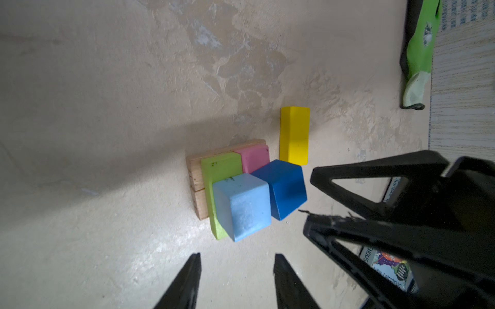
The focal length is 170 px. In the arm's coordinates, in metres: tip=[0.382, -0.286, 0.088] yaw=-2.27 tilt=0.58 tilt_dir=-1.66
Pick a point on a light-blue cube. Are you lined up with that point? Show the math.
Light-blue cube: pixel (241, 193)
Where the gripper would land: (207, 210)
Offset right in the picture ~ 0.011 m
Offset up in the picture ~ 0.022 m
Picture right, in the arm's axes = (cos(yaw), sin(yaw)) = (cos(-2.27), sin(-2.27)) = (-0.644, -0.765)
Picture up, in the arm's axes = (-sin(yaw), cos(yaw)) = (0.765, -0.644)
Move = offset right * picture right + offset up * picture up = 0.011 * (-0.644, -0.765) + 0.022 * (0.765, -0.644) = (0.010, -0.023) m
New position = tip + move = (0.382, -0.286) + (0.010, -0.023) = (0.392, -0.309) m
Distance to move = sqrt(0.010**2 + (-0.023)**2) = 0.025 m
Lined up (within 0.02 m)? 0.025 >= 0.02, so no
